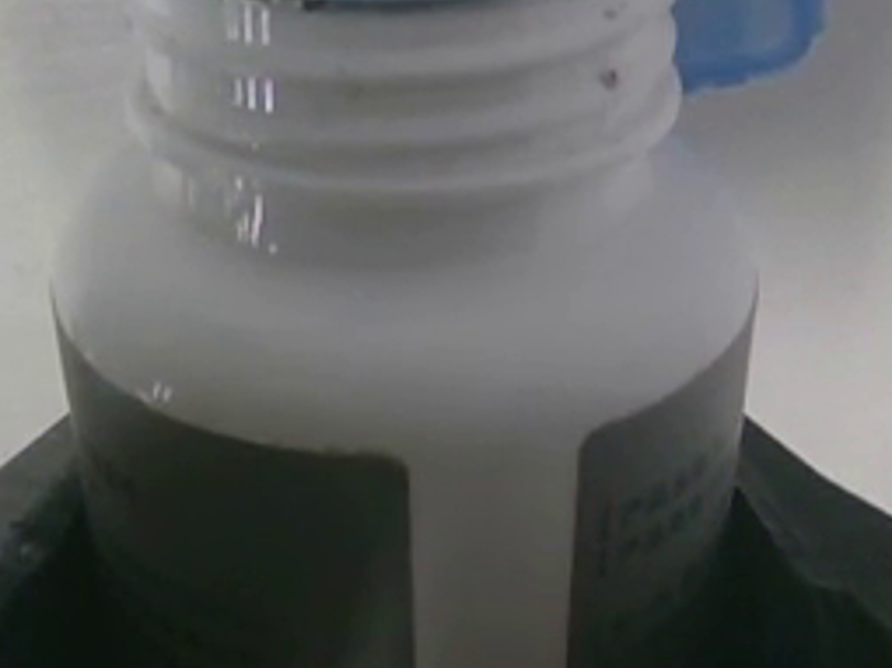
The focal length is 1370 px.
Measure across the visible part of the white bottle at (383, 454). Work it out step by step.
Actual span: about 4.7 cm
Edges: (85, 454), (732, 454)
Span in pixels = 732 - 85 = 647 px
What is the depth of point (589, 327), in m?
0.088
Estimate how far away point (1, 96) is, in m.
0.158
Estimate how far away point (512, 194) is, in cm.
8.5
